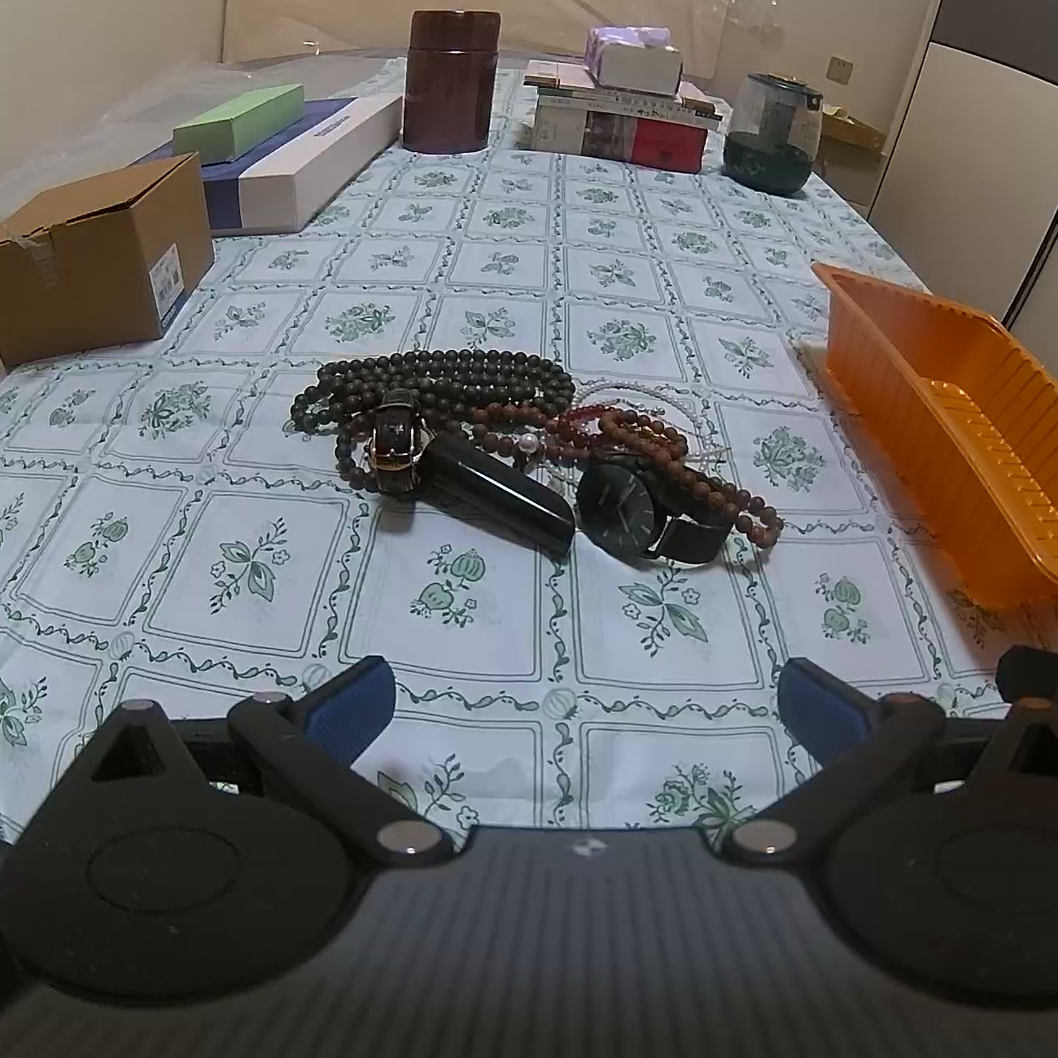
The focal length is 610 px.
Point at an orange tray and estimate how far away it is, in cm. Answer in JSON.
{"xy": [1035, 509], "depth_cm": 33.9}
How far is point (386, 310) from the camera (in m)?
0.36
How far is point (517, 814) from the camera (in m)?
0.17
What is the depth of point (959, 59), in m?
1.18
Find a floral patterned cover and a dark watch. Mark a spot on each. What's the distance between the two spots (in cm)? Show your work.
Floral patterned cover: at (149, 534), depth ≈ 21.8 cm
Dark watch: at (633, 512), depth ≈ 24.6 cm
Gap across the image ≈ 21.3 cm
Depth gap = 24.6 - 21.8 = 2.8 cm
Straight-line distance = √(gap across the image² + depth gap²) = √(21.3² + 2.8²) = 21.5 cm
